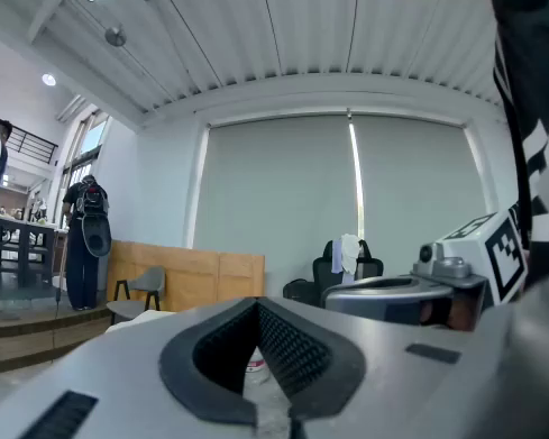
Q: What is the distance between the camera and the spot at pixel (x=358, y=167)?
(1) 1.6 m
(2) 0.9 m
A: (1)
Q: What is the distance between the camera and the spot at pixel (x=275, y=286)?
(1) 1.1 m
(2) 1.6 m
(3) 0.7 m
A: (2)
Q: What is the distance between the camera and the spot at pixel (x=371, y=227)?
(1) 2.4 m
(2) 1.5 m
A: (2)
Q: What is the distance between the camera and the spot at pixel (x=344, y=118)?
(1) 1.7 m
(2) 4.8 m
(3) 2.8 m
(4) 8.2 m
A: (1)
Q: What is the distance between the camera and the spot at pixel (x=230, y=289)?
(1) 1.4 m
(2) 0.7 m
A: (1)
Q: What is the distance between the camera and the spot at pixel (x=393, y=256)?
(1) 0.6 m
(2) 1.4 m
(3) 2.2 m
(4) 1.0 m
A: (2)
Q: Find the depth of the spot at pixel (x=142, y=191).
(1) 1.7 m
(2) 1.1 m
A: (1)
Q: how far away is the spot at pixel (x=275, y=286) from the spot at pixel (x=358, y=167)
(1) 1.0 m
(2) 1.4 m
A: (2)
